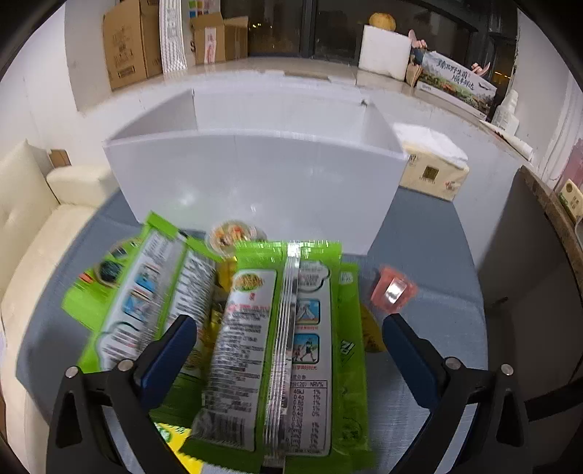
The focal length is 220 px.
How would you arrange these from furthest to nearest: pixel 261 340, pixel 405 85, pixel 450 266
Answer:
pixel 405 85 → pixel 450 266 → pixel 261 340

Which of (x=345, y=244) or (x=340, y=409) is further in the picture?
(x=345, y=244)

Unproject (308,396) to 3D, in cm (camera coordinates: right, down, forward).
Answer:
(0.9, 6.5, 8.6)

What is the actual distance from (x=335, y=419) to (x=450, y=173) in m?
0.351

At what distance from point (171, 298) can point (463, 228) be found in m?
0.693

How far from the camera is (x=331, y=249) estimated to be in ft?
0.515

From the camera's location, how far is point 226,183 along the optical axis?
6.99 inches

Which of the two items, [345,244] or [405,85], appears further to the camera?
[405,85]

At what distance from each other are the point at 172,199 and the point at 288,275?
5.89 inches

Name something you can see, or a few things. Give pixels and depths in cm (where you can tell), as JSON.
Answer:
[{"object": "small pink jelly cup", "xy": [392, 290], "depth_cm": 17.3}, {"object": "open white rectangular cardboard box", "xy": [255, 171], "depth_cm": 16.5}, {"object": "tissue box", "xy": [434, 171], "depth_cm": 26.9}, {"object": "round clear-lidded cup", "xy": [233, 233]}]

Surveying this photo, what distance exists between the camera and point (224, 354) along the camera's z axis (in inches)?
4.04

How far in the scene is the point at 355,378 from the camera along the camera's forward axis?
100 mm

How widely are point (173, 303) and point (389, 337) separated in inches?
4.94

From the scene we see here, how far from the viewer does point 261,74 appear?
1.108 feet

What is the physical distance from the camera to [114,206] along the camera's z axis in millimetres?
263

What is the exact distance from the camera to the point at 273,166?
0.520 feet

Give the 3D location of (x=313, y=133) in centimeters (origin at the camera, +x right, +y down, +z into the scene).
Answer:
(4.2, -18.5, 31.4)

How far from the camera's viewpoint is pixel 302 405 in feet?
0.271
